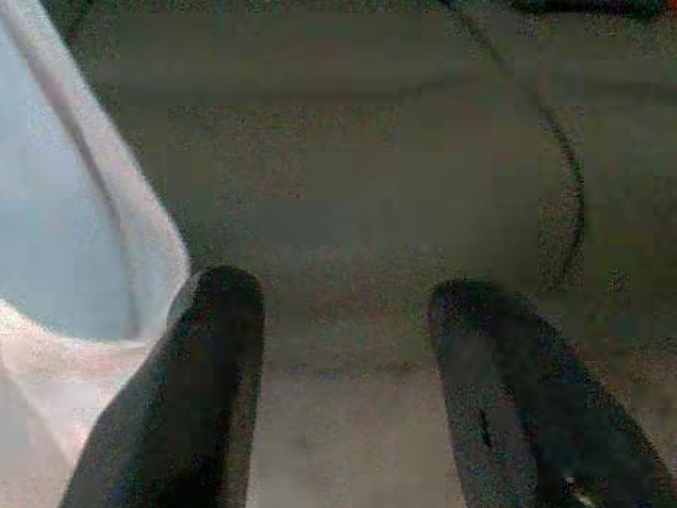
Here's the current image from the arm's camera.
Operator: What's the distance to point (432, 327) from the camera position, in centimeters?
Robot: 9.9
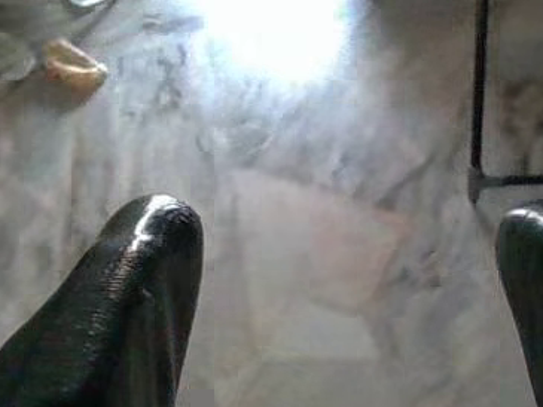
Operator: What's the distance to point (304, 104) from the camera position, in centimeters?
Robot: 111.1
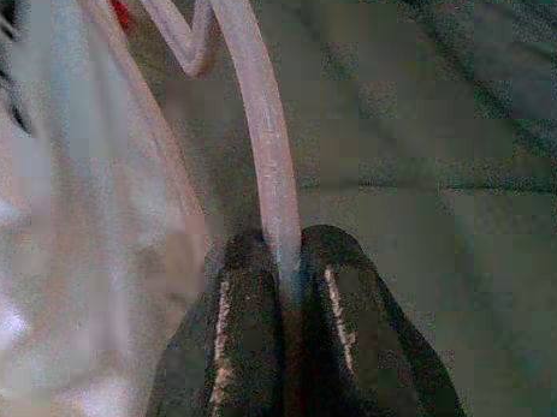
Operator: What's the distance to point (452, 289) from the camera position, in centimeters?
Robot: 46.7
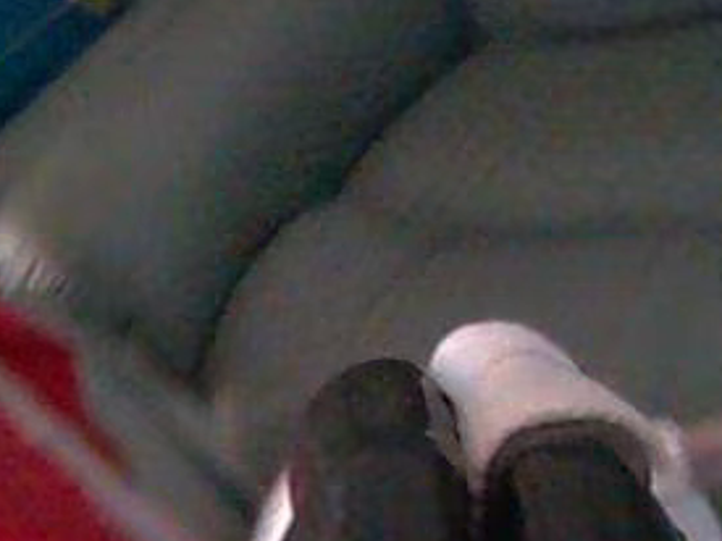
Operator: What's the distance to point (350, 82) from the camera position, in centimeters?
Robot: 94.7
